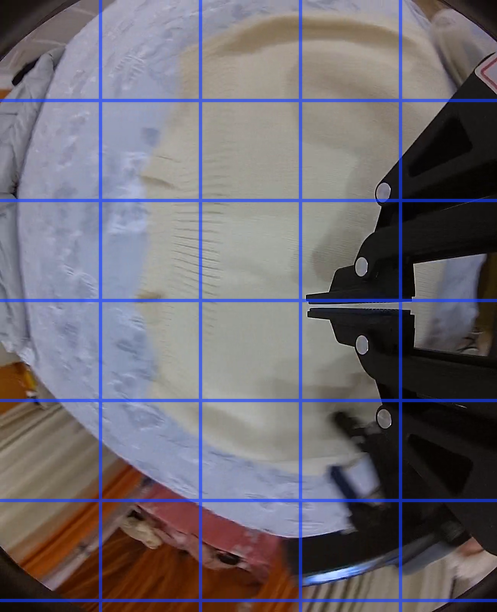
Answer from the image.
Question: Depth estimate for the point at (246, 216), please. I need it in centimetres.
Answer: The point at (246, 216) sits about 18.6cm away.

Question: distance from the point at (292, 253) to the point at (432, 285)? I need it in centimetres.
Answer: Roughly 12.1cm in a straight line.

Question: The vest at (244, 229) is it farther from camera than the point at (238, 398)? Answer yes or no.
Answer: no

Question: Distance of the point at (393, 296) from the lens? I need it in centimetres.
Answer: 6.9cm.

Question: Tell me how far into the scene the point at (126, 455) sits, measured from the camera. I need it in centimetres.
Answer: 48.0cm or so.

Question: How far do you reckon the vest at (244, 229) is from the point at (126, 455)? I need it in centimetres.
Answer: Straight line: 66.1cm.

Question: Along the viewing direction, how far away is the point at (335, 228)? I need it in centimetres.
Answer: Around 16.3cm.

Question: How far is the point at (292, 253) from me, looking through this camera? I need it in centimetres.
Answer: Close to 17.8cm.

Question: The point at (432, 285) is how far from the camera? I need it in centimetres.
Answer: 15.5cm or so.

